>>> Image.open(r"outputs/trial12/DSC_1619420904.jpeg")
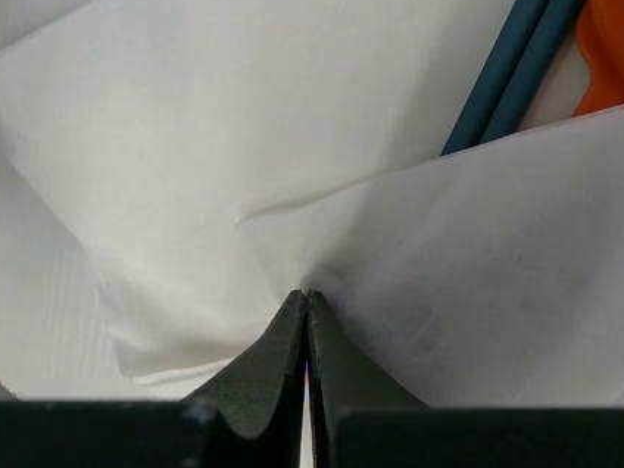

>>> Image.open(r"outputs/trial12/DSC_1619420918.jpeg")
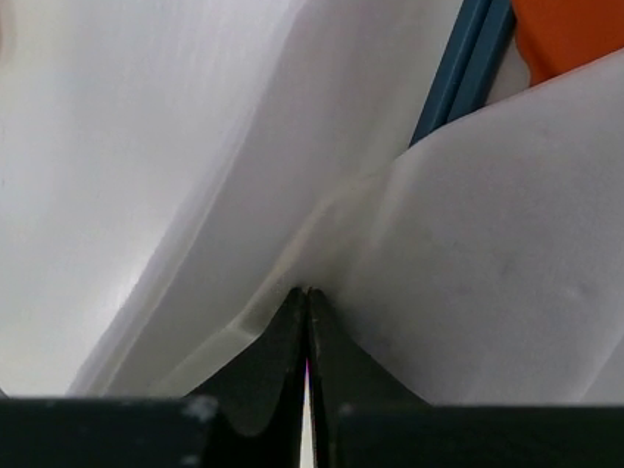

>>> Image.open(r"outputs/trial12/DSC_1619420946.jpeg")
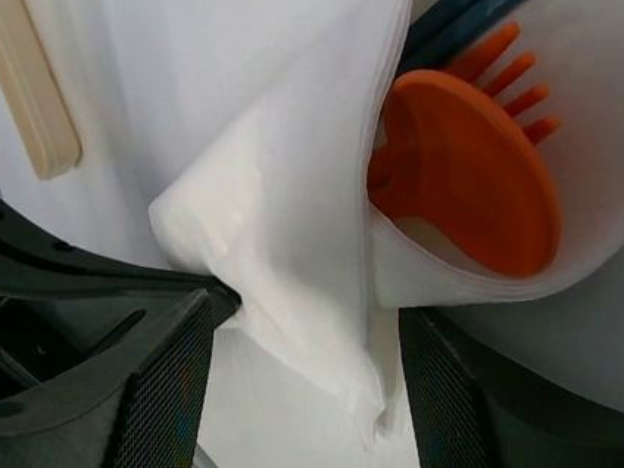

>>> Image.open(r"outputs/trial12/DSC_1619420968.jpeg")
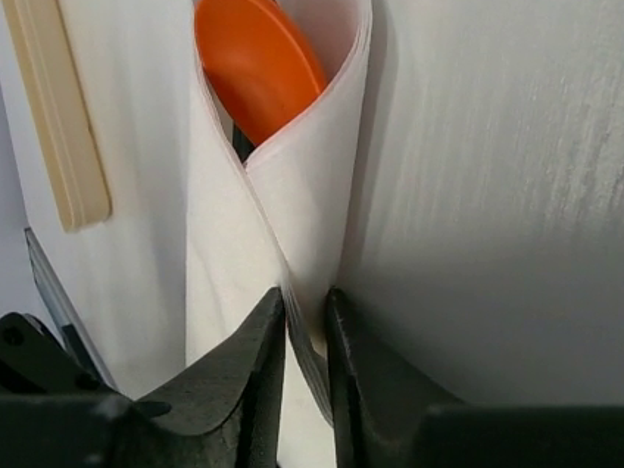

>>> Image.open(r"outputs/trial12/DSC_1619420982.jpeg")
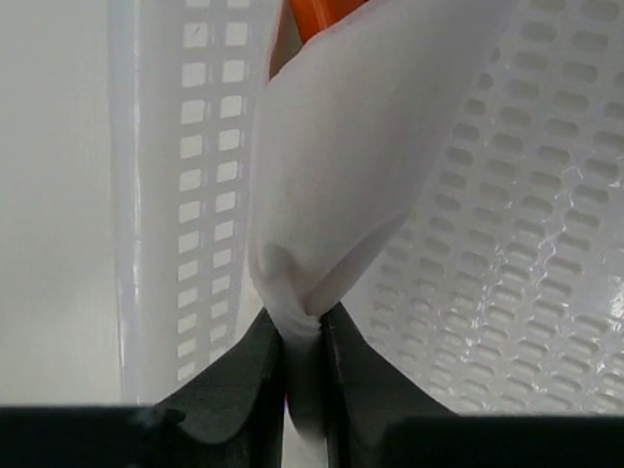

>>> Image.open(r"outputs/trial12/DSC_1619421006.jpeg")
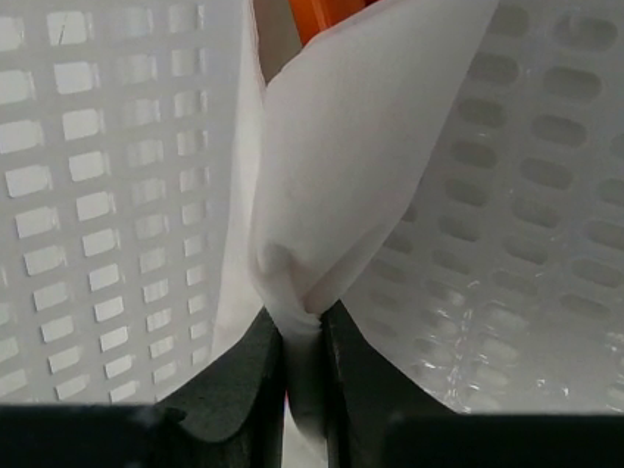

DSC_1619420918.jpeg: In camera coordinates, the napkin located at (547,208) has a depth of eleven centimetres.
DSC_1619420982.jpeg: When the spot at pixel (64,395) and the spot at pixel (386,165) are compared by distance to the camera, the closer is the spot at pixel (386,165).
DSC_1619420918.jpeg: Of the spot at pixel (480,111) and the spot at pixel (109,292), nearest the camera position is the spot at pixel (480,111).
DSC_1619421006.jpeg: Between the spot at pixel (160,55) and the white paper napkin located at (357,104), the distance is six centimetres.
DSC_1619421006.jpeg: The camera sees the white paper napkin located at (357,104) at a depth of ten centimetres.
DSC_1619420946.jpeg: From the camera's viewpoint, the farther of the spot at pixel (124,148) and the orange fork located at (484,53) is the spot at pixel (124,148).
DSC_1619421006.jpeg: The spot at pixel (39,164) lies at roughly thirteen centimetres from the camera.
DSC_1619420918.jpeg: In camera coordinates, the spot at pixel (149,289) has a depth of nineteen centimetres.
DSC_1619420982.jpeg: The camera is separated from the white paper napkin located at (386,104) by ten centimetres.
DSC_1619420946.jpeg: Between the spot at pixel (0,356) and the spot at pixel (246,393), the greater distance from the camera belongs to the spot at pixel (246,393).
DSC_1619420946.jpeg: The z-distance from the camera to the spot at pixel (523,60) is ten centimetres.
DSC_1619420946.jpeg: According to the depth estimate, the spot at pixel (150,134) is twenty-five centimetres from the camera.
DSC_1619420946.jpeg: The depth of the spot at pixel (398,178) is twelve centimetres.
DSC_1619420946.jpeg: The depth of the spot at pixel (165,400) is ten centimetres.
